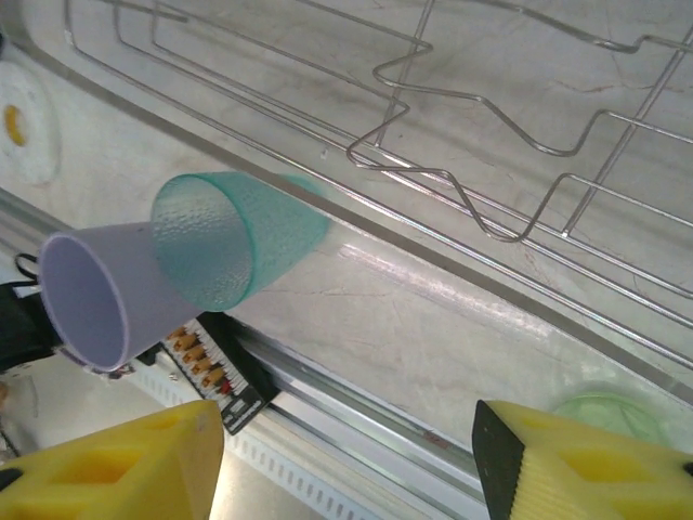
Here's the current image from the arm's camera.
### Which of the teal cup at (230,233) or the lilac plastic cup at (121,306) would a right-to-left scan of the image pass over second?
the lilac plastic cup

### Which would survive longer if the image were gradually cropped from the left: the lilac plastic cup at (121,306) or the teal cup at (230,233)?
the teal cup

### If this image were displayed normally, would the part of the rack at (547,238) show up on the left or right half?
right

